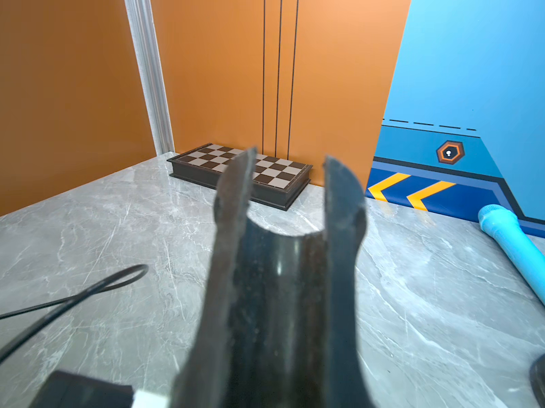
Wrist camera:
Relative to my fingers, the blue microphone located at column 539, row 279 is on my right.
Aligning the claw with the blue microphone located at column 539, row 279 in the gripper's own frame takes 34.0 cm to the right and 13.2 cm down.
